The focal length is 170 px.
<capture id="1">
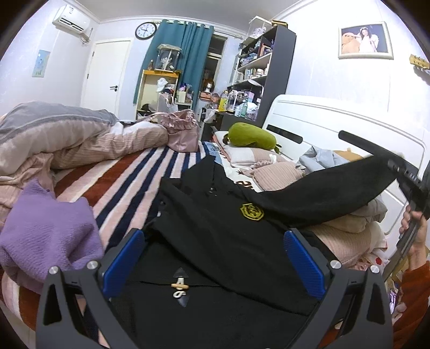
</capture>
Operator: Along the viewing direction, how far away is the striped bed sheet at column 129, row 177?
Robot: 59.3 centimeters.
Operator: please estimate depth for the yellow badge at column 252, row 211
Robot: 55.9 centimeters.
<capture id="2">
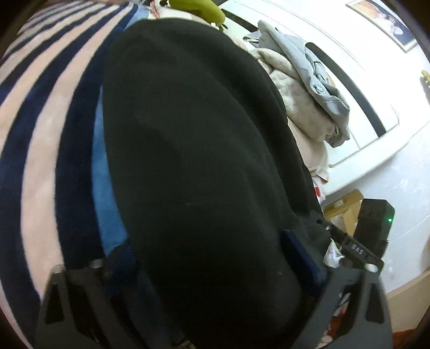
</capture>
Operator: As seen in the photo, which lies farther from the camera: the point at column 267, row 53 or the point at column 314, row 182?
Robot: The point at column 314, row 182.
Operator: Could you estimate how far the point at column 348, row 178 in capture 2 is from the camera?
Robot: 46.7 centimeters.
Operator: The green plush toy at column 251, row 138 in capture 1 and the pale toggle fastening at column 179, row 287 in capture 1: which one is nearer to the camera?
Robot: The pale toggle fastening.
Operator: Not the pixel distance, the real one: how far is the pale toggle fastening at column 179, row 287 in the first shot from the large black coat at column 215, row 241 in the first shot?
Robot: 16.1 centimeters.
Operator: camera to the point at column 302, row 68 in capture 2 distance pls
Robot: 23.9 centimeters.
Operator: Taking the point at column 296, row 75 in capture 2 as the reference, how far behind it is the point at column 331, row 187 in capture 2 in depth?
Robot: 25.0 centimeters.
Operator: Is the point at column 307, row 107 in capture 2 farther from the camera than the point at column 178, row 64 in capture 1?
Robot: No.
